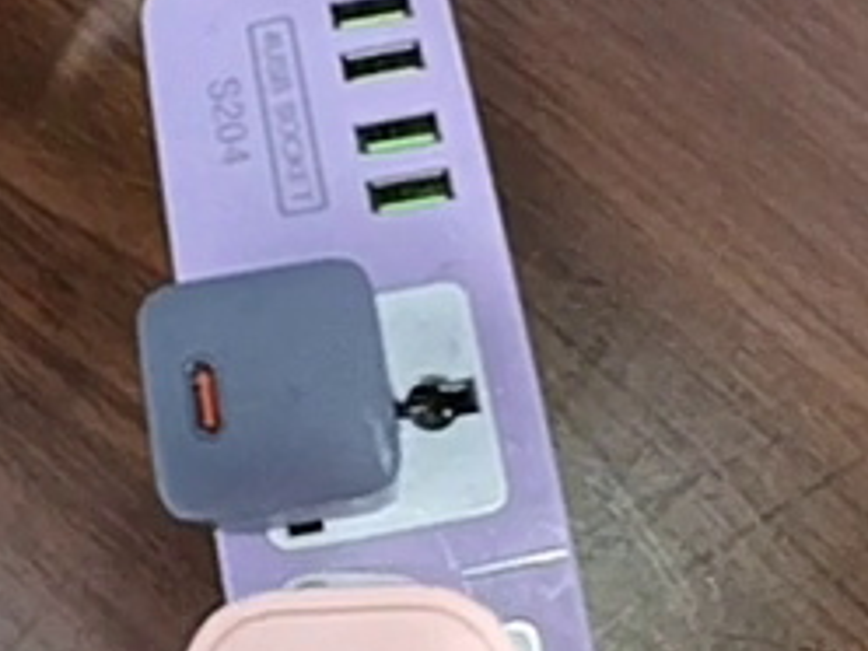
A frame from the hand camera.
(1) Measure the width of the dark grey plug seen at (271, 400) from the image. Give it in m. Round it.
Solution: Around 0.03 meters.
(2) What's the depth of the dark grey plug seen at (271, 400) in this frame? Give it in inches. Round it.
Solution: Around 5 inches.
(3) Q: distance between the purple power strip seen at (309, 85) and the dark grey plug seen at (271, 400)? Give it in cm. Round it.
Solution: Around 6 centimeters.
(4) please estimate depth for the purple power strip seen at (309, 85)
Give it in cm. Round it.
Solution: Around 18 centimeters.
